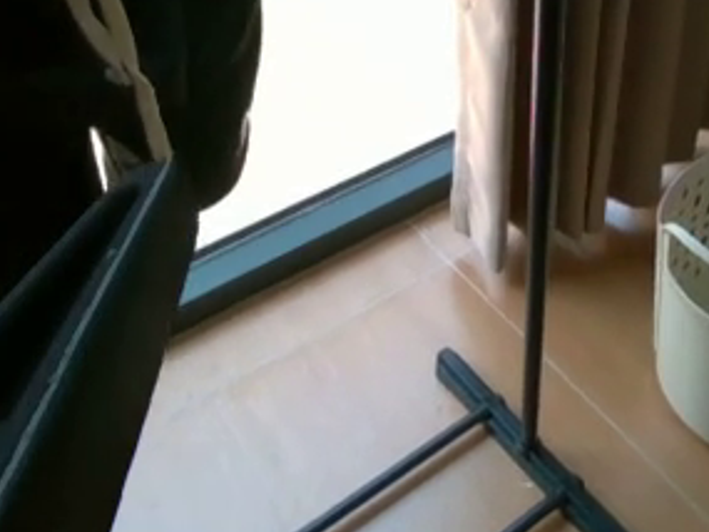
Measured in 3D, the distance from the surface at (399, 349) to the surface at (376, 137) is 0.41 metres.
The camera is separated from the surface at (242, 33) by 0.63 metres.
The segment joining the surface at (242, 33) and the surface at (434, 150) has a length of 0.93 metres.
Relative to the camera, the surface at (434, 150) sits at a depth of 1.52 metres.
